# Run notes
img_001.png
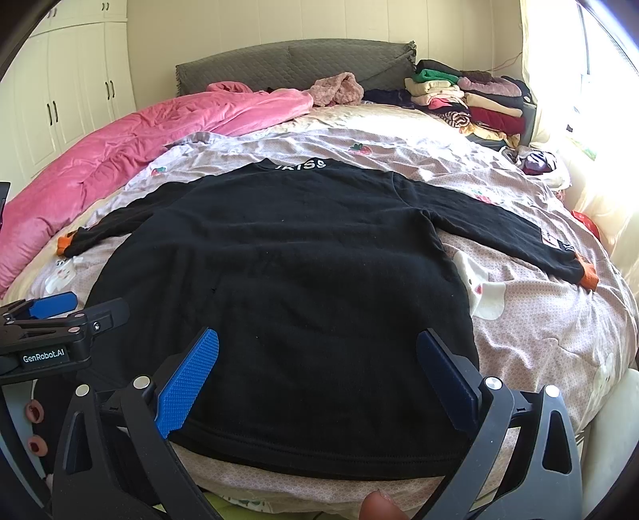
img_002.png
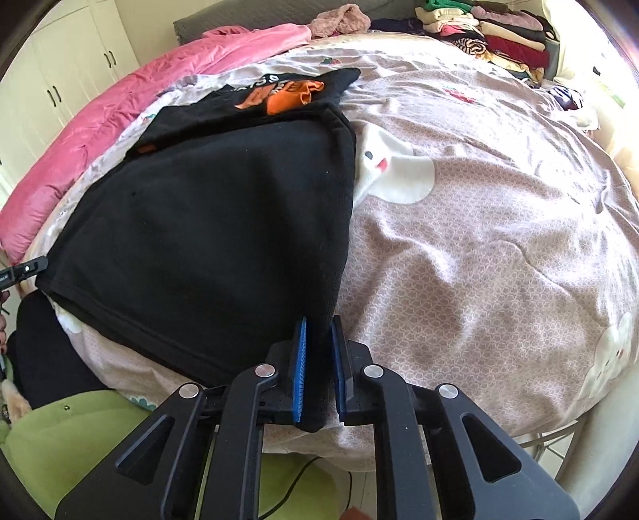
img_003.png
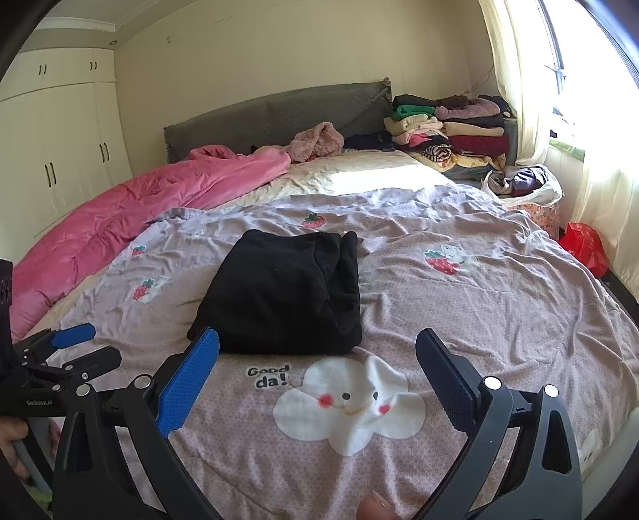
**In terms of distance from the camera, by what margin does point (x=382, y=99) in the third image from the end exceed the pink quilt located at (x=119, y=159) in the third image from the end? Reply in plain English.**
93.8 centimeters behind.

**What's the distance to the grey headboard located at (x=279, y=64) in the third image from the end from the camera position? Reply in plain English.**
Around 158.0 centimeters.

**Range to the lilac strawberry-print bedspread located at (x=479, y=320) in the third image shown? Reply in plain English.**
About 24.5 centimeters from the camera.

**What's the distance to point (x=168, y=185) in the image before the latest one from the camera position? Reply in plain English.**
Close to 20.8 centimeters.

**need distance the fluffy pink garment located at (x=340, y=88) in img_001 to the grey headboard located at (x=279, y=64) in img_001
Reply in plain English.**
My estimate is 67.1 centimeters.

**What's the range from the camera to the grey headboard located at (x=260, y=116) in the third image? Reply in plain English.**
Somewhere near 186.4 centimeters.

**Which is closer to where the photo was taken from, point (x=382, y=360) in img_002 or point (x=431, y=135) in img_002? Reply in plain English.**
Point (x=382, y=360) in img_002 is closer.

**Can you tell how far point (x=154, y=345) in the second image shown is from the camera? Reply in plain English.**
14.3 centimeters.

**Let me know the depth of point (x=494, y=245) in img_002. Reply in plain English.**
It's about 11.1 centimeters away.

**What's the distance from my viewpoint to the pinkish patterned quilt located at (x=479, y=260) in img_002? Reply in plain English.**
Around 11.1 centimeters.

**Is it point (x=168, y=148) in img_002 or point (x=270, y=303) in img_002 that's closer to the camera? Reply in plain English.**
Point (x=270, y=303) in img_002 is closer.

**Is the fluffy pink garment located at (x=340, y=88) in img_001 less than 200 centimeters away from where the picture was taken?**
Yes.

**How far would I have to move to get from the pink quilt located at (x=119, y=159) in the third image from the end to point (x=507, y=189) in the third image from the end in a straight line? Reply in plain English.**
Somewhere around 118.3 centimeters.

